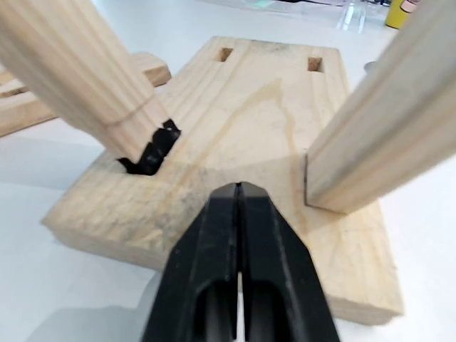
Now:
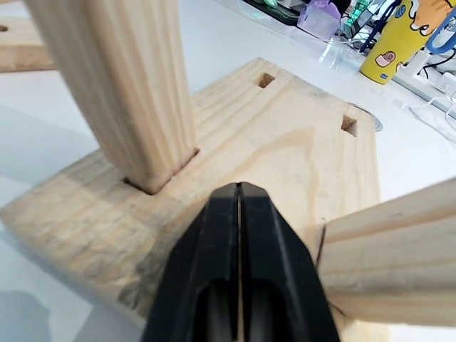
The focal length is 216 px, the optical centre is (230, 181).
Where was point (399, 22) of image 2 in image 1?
out of view
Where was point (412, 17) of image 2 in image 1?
out of view
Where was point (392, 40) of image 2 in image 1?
out of view
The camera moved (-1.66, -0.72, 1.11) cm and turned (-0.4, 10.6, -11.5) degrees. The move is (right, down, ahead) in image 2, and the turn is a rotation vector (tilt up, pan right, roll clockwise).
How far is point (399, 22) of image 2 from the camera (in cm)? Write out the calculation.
Match in image 1: out of view, so can't triangulate
Depth ≈ 40.7 cm
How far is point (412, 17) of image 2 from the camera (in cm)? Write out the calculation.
Match in image 1: out of view, so can't triangulate
Depth ≈ 38.2 cm
